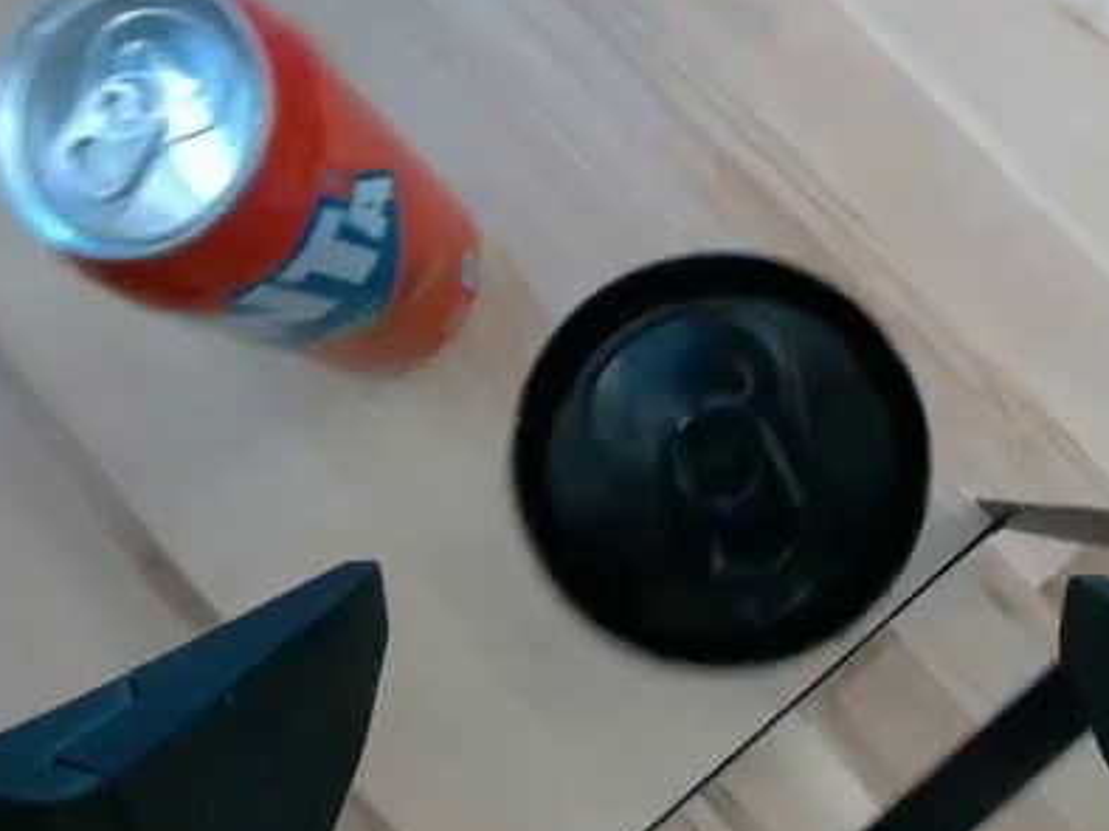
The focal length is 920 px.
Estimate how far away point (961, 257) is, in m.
0.316
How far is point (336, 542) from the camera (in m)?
0.291
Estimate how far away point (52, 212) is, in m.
0.168
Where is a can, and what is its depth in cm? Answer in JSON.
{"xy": [201, 167], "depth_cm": 16.7}
